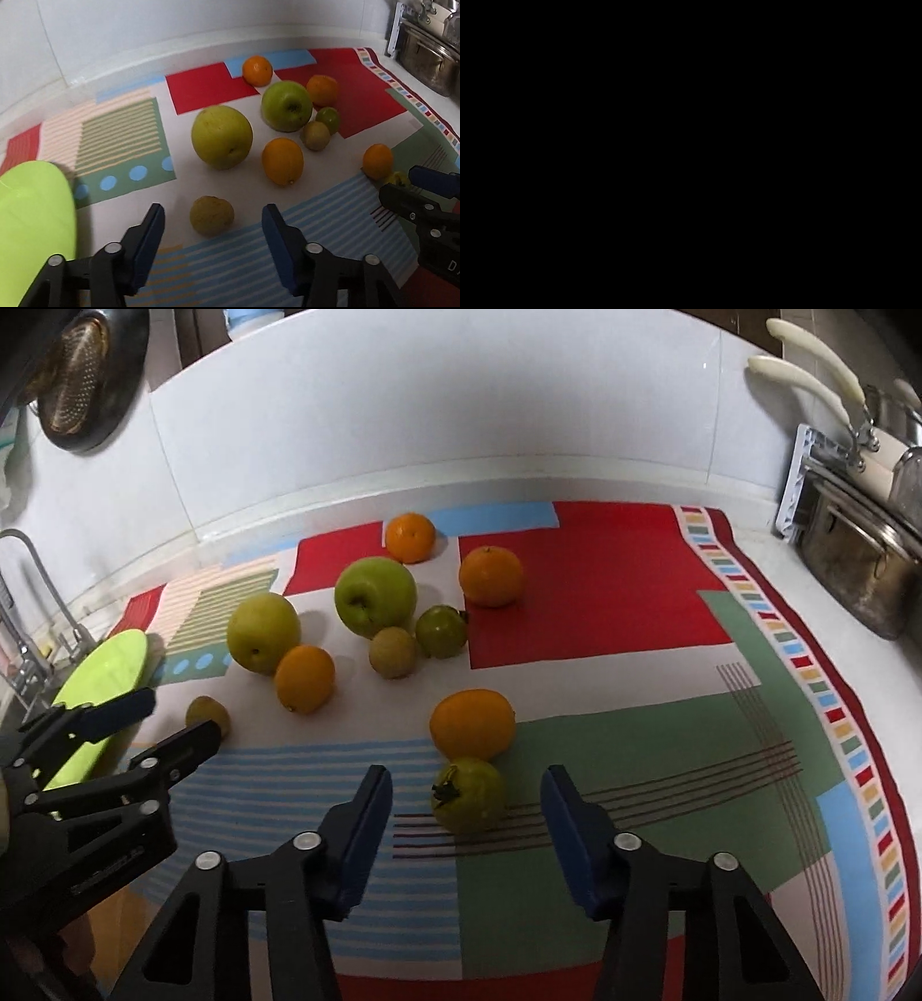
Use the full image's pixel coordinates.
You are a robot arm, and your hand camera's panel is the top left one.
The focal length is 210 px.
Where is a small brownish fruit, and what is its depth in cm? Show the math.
Pixel: (212, 215)
Opposite edges: (189, 216), (234, 216)
Size in pixels = 234 - 189 = 45 px
True size ≈ 2.9 cm
Depth = focal length · true size / size in pixels = 210 · 2.9 / 45 = 13.5 cm
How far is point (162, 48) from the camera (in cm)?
26.3
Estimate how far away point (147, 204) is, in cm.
15.9
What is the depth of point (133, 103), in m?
0.25
